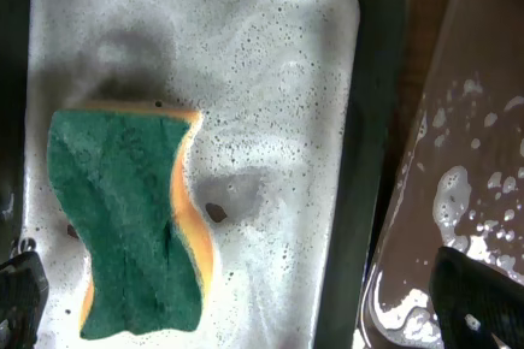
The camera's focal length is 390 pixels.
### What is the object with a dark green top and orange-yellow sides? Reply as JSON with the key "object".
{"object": "sponge"}

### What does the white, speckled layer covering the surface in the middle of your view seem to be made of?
Soap suds or foam

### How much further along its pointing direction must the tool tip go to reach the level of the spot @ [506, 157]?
approx. 14.6 centimetres

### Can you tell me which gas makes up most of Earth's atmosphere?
Nitrogen

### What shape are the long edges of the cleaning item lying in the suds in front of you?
Its long edges are wavy, curving in and out like an S.

